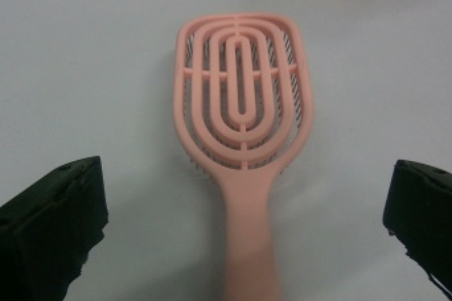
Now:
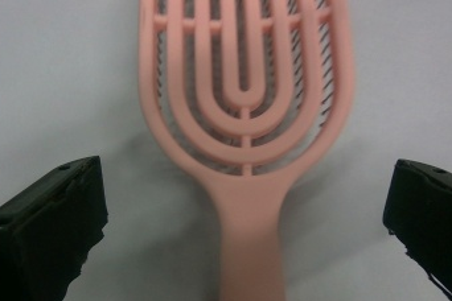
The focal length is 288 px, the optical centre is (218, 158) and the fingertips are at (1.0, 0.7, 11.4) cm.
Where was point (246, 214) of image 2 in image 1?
[243, 197]
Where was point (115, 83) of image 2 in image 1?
[154, 115]
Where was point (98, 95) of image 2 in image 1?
[139, 125]
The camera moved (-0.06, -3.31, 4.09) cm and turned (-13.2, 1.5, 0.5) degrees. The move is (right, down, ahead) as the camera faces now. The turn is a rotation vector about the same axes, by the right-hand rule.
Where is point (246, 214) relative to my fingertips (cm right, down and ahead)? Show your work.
In image 1: (243, 197)
Lens distortion: small
Without the rotation = (243, 197) rotated by (13.2, -1.5, -0.5) degrees = (235, 130)
Disparity in y = 130 − 214 = -84 px
Pixels from centre = 130 − 158 = -28 px
Depth = (focal length × move down − pixels from centre × move ahead) ÷ disparity = (288 × (-3.31) − (-28) × 4.09) ÷ (-84) = (-953.28 − (-114.52)) ÷ (-84) = -838.76 ÷ (-84) = 10.0 cm
Right of the camera = (x − centre x) × depth ÷ focal length = (246 − 218) × 10.0 ÷ 288 = 1.0 cm
Down from the camera = (y − centre y) × depth ÷ focal length = (214 − 158) × 10.0 ÷ 288 = 1.9 cm
Offset = (right, down, depth) − fingertips = (1.0, 1.9, 10.0) − (1.0, 0.7, 11.4) = (0.0, 1.2, -1.4) cm
If I closed now, would that point be between the fingertips? yes
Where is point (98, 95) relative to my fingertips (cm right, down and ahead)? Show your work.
In image 1: (139, 125)
Lens distortion: small
Without the rotation = (139, 125) rotated by (13.2, -1.5, -0.5) degrees = (126, 55)
Disparity in y = 55 − 95 = -40 px
Pixels from centre = 55 − 158 = -103 px
Depth = (focal length × move down − pixels from centre × move ahead) ÷ disparity = (288 × (-3.31) − (-103) × 4.09) ÷ (-40) = (-953.28 − (-421.27)) ÷ (-40) = -532.01 ÷ (-40) = 13.3 cm
Right of the camera = (x − centre x) × depth ÷ focal length = (98 − 218) × 13.3 ÷ 288 = -5.5 cm
Down from the camera = (y − centre y) × depth ÷ focal length = (95 − 158) × 13.3 ÷ 288 = -2.9 cm
Offset = (right, down, depth) − fingertips = (-5.5, -2.9, 13.3) − (1.0, 0.7, 11.4) = (-6.5, -3.6, 1.9) cm
If I closed now, would that point be between the fingertips? no
